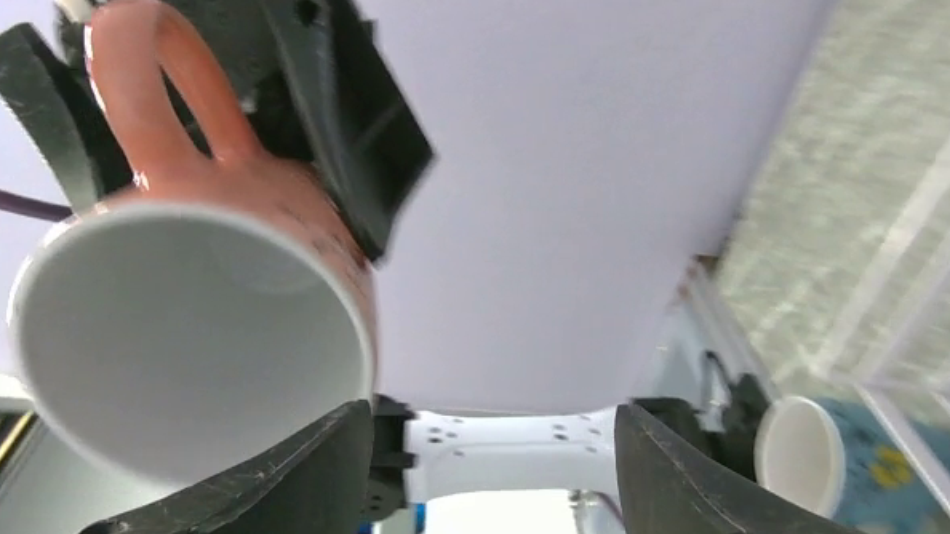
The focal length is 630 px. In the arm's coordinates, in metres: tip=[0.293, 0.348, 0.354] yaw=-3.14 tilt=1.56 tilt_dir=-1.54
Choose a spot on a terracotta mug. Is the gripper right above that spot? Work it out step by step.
Terracotta mug: at (192, 318)
Where the gripper would land: (490, 413)
Gap right in the picture ≈ -0.023 m
Gap up in the picture ≈ 0.033 m
Picture right, in the arm's axes = (cos(yaw), sin(yaw)) = (cos(-3.14), sin(-3.14)) = (-1.000, -0.002)
Picture up, in the arm's axes = (-sin(yaw), cos(yaw)) = (0.002, -1.000)
Move = gap right × picture right + gap up × picture up = -0.023 × (-1.000, -0.002) + 0.033 × (0.002, -1.000) = (0.023, -0.033) m
New position = tip + move = (0.293, 0.348) + (0.023, -0.033) = (0.316, 0.315) m
Length of the move = √(0.023² + (-0.033)²) = 0.040 m
Lined up (within 0.02 m)? 0.040 ≥ 0.02, so no
